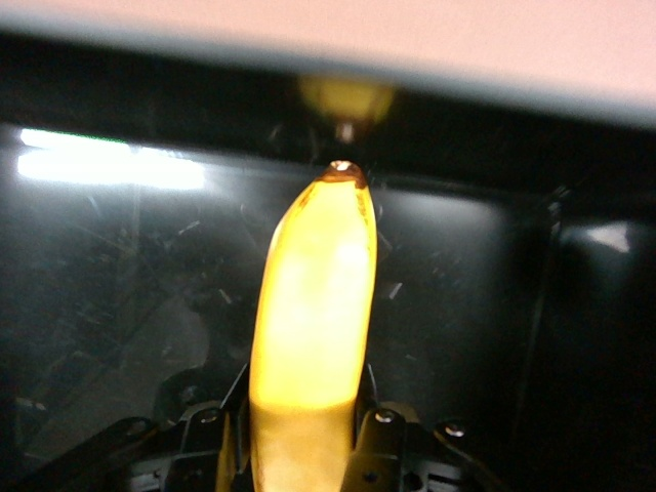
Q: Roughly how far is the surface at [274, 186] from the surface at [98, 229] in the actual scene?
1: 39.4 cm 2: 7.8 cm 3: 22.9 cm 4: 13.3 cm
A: 2
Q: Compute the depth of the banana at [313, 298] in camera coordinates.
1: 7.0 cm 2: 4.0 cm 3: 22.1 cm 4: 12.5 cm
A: 4
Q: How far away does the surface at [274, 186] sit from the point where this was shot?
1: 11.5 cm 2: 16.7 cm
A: 2
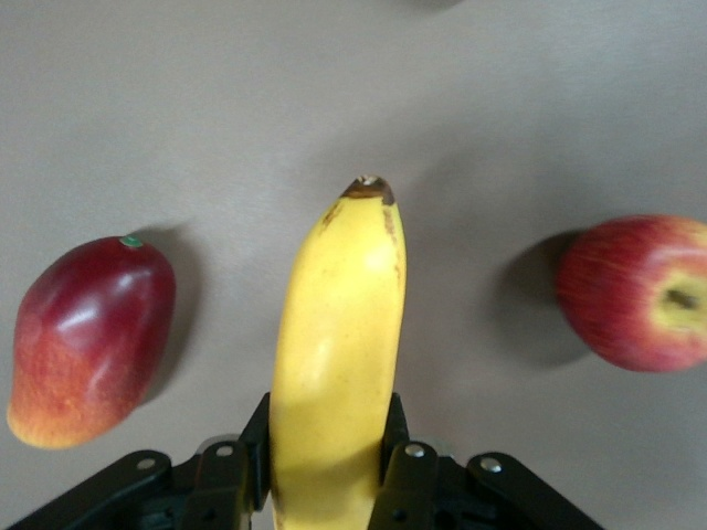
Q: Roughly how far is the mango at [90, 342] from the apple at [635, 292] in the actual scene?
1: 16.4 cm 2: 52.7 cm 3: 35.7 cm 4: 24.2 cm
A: 4
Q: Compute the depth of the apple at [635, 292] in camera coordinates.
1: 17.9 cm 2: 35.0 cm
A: 1
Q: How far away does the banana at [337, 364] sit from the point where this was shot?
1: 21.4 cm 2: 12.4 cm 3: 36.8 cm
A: 2
